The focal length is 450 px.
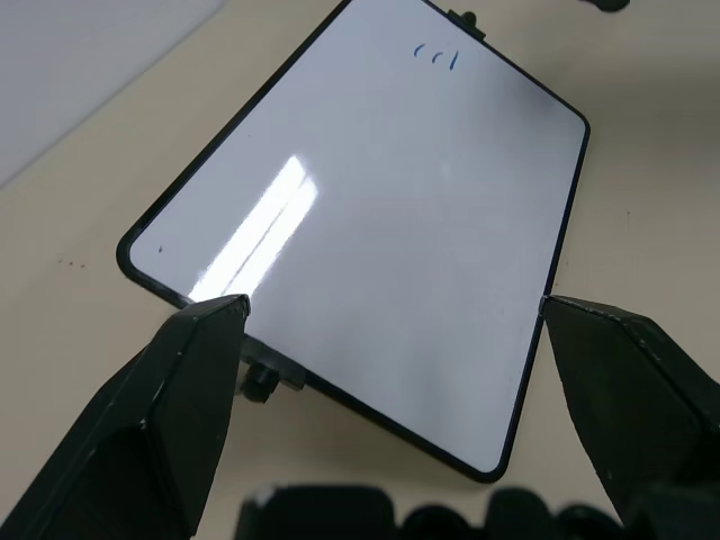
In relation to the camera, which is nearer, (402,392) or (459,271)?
(402,392)

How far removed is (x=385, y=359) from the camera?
189mm

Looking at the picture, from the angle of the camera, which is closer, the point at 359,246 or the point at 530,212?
the point at 359,246

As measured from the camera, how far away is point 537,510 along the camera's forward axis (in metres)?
0.053

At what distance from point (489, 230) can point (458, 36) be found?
138mm

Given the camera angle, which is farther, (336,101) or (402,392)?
(336,101)

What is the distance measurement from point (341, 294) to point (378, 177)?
66mm

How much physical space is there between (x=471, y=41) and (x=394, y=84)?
0.272ft

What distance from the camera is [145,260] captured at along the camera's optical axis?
0.163 meters

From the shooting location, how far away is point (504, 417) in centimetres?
20.1

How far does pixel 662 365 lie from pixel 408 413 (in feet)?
0.425

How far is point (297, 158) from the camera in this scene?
204mm

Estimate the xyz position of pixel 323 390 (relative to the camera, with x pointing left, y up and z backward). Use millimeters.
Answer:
(15, -46, -173)

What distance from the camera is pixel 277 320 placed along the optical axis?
175mm

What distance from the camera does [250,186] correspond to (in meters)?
0.190

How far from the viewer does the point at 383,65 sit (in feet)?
0.809

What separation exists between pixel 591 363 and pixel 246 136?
0.167 meters

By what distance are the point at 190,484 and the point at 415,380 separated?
0.133 metres

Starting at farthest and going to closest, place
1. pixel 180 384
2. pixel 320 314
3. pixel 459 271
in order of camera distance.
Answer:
pixel 459 271
pixel 320 314
pixel 180 384

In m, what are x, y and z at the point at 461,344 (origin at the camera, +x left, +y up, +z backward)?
(-0.047, -0.034, -0.206)

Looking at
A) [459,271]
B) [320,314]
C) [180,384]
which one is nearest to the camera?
[180,384]

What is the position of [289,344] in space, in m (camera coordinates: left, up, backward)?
(0.028, -0.028, -0.174)

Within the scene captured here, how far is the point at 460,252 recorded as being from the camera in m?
0.224
